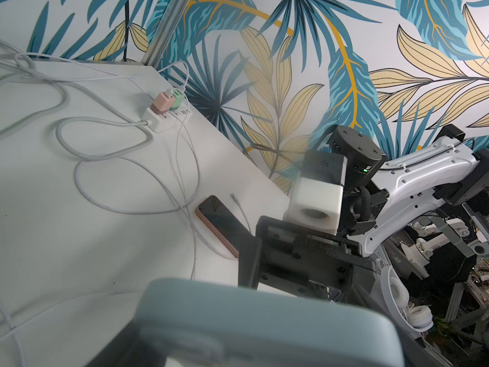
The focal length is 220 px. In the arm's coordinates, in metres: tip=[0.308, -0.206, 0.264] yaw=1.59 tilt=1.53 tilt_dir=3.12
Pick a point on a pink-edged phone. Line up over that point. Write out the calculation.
Pink-edged phone: pixel (218, 222)
Spot straight below the gripper: below the image
Gap right in the image: about 0.080 m
Gap up in the image: about 0.296 m
Image right, in the arm's axes = (cos(yaw), sin(yaw)) = (cos(1.59), sin(1.59)) = (-0.019, 1.000)
Image up, in the arm's axes = (-sin(yaw), cos(yaw)) = (-1.000, -0.019)
Move = gap right * image right + gap up * image up = 0.080 * (-0.019, 1.000) + 0.296 * (-1.000, -0.019) = (-0.298, 0.074) m
Target = tip + move = (0.308, -0.206) + (-0.298, 0.074) = (0.010, -0.132) m
Length of the move = sqrt((-0.298)^2 + 0.074^2) = 0.307 m
Lined up already (within 0.02 m)? 0.307 >= 0.02, so no
